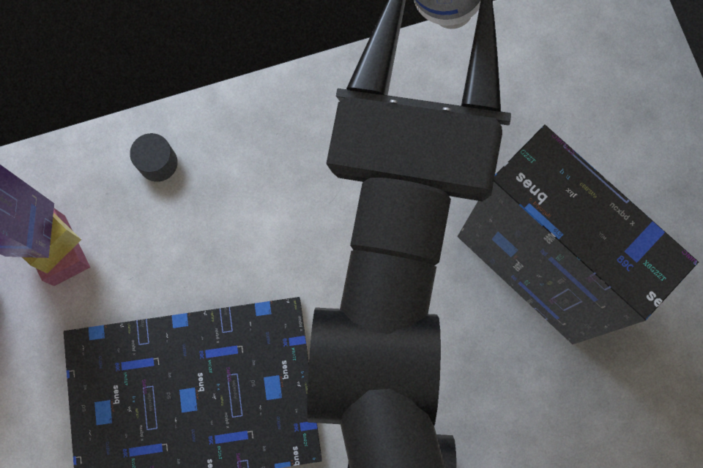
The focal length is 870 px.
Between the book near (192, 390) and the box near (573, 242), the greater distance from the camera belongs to the book.
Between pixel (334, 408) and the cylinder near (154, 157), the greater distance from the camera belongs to the cylinder near (154, 157).
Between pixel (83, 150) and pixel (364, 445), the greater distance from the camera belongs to pixel (83, 150).
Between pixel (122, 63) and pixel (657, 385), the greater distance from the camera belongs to pixel (122, 63).
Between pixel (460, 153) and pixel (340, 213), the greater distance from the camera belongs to pixel (340, 213).
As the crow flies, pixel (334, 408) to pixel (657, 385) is 42 cm.
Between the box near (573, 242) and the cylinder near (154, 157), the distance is 41 cm.
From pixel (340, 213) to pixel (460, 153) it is 33 cm.
